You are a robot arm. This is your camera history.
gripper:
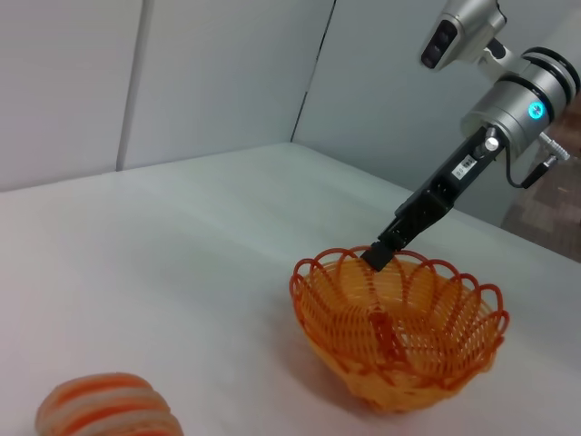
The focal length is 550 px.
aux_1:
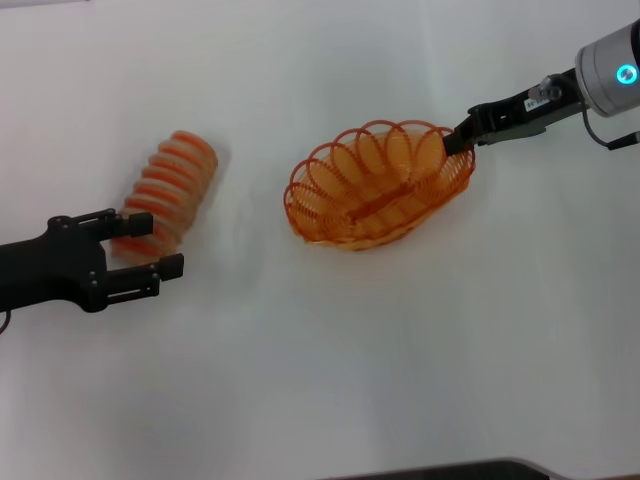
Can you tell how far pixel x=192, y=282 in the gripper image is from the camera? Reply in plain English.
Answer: 43.1 cm or so.
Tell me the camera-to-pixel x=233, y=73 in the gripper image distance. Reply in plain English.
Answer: It's roughly 69.5 cm from the lens.
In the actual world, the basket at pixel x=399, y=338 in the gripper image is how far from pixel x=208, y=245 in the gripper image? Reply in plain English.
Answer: Looks like 18.6 cm.
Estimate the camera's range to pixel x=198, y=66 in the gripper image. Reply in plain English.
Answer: Its depth is about 62.9 cm.
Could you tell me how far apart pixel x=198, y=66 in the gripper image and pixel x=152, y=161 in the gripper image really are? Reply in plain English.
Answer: Best guess: 11.9 cm.
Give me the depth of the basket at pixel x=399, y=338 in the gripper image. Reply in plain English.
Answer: The camera is 40.7 cm from the basket at pixel x=399, y=338 in the gripper image.
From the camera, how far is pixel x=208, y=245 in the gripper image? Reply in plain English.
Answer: Estimated at 49.3 cm.
